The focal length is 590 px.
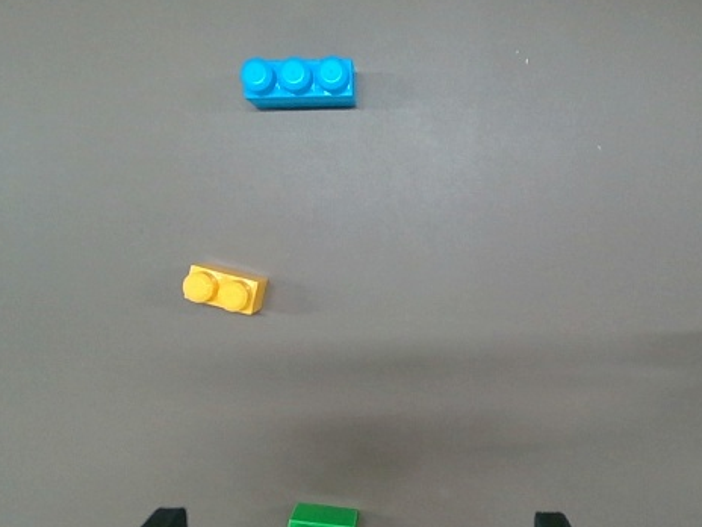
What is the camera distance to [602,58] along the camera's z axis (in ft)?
1.744

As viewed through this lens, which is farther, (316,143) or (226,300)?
(316,143)

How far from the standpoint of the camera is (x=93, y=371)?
589 millimetres

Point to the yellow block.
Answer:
(226, 288)

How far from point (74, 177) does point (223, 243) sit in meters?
0.152

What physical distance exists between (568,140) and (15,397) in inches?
23.22

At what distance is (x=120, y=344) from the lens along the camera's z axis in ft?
1.920

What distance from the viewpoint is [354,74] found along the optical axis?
55.2cm

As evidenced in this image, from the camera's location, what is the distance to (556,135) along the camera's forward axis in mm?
539

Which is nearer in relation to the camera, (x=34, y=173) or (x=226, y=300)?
(x=226, y=300)

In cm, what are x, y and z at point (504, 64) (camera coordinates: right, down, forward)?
(14.2, -18.3, 54.0)

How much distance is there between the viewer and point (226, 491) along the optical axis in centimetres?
58.4

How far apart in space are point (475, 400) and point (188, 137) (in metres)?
0.370

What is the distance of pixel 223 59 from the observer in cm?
56.3

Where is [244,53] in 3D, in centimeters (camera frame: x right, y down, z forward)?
(-9.7, -19.2, 56.1)

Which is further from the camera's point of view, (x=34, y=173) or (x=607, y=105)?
(x=34, y=173)

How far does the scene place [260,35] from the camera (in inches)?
22.00

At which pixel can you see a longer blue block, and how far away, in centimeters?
(301,82), 50.7 centimeters

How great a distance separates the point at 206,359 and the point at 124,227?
147 millimetres
